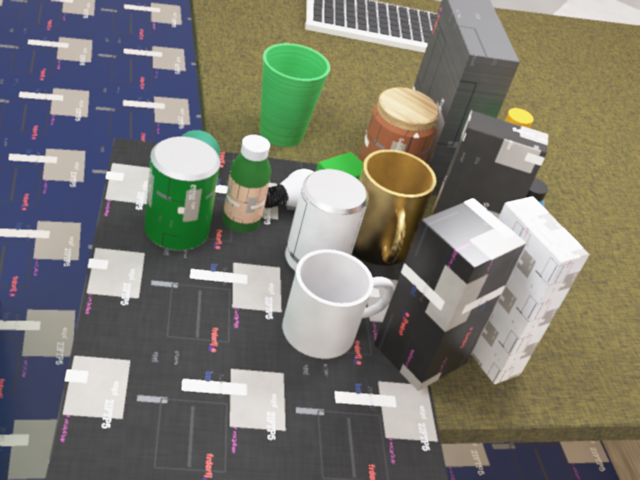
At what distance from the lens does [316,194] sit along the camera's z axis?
906 millimetres

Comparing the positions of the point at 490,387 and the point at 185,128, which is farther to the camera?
the point at 185,128

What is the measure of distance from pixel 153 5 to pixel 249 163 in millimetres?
2388

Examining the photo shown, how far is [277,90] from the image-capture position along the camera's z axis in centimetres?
108.0

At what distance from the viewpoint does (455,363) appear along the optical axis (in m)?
0.897

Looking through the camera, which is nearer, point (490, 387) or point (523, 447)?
point (490, 387)

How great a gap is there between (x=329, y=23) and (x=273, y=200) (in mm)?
500

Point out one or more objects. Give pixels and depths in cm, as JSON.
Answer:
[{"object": "mug", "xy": [325, 319], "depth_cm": 84.5}, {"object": "cup", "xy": [290, 93], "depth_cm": 107.7}]

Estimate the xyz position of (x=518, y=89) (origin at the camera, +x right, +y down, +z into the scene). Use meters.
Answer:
(0.327, -0.248, 1.399)

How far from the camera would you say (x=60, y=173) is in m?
2.348

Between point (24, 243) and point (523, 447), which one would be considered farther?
point (24, 243)

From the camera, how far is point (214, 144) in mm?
1036

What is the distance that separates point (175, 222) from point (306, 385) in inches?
9.05

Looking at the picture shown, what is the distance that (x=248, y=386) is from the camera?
83.9cm

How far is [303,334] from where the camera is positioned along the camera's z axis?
2.851 ft

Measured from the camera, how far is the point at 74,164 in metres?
2.388

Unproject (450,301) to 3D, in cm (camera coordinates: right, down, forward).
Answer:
(12.3, 5.8, 79.8)

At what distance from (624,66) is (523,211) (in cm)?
84.6
